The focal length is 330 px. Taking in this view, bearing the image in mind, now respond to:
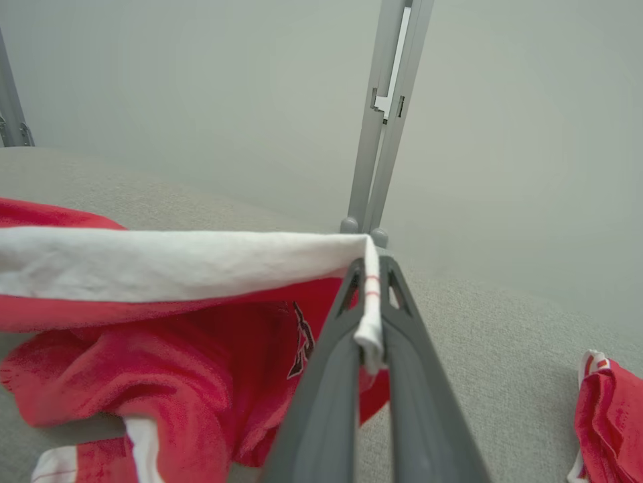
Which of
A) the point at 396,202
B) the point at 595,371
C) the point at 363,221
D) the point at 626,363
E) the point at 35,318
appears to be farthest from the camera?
the point at 363,221

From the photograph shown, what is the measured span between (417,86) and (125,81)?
668 millimetres

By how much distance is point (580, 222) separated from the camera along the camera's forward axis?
0.522m

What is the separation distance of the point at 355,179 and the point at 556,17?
413 millimetres

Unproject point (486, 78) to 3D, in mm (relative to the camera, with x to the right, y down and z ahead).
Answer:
(263, -261, 495)

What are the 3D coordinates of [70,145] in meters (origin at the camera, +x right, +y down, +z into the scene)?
(-0.686, -0.264, 0.970)

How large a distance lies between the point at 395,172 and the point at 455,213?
0.140 m

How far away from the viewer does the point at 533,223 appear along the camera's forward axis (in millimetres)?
556

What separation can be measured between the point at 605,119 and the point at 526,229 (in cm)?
21.0

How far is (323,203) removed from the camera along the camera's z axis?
0.733 meters

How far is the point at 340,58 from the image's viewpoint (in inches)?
23.07

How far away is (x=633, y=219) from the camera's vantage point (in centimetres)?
48.3

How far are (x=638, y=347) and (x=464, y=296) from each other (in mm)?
185

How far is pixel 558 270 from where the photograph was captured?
57.1 cm

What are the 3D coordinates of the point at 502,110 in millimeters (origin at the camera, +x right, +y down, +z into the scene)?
(294, -214, 505)

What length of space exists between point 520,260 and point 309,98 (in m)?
0.512

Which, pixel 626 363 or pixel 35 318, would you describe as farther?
pixel 626 363

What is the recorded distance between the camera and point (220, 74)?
27.28 inches

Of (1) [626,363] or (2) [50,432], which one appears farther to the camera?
(1) [626,363]

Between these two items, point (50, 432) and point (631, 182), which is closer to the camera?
point (50, 432)

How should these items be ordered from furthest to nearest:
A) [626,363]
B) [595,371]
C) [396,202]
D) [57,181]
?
[396,202] > [57,181] > [626,363] > [595,371]

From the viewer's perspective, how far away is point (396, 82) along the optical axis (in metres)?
0.558

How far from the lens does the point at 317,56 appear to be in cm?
60.0
